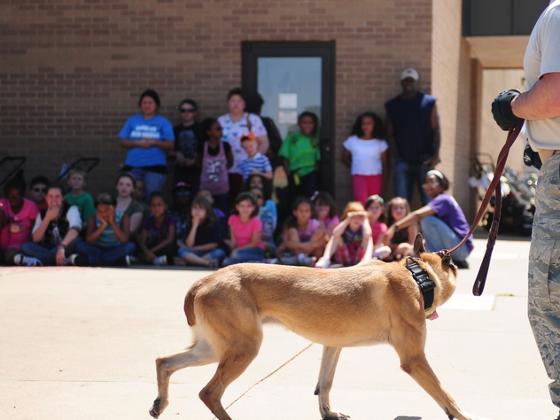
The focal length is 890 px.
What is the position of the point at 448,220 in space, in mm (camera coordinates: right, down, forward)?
(1997, 121, 10495)

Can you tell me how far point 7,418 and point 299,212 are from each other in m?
6.56

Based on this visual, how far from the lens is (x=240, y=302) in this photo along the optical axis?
439 centimetres

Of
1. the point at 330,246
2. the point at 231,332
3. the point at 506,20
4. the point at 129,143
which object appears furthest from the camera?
the point at 506,20

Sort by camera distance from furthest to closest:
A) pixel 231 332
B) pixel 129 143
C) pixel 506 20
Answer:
1. pixel 506 20
2. pixel 129 143
3. pixel 231 332

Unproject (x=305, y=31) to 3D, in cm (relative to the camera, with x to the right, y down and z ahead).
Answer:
(37, -259, 1290)

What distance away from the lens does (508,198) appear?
16.7 meters

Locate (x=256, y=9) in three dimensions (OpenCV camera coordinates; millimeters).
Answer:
(-343, -2928, 12995)

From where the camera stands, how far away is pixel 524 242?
15119 mm

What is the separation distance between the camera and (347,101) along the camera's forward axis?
1275 centimetres

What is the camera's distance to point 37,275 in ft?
32.2

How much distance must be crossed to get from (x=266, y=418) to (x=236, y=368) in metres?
0.40

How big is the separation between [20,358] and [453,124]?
10.9m

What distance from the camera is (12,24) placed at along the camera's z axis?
13633mm

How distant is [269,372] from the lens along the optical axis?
5.51m

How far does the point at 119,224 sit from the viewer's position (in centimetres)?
1116

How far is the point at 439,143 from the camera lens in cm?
1214

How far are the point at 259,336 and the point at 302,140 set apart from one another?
26.6ft

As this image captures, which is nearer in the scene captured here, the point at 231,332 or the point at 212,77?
the point at 231,332

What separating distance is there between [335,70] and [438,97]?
174 cm

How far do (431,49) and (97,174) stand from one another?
17.1 ft

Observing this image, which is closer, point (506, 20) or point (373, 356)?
point (373, 356)

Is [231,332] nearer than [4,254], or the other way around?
[231,332]
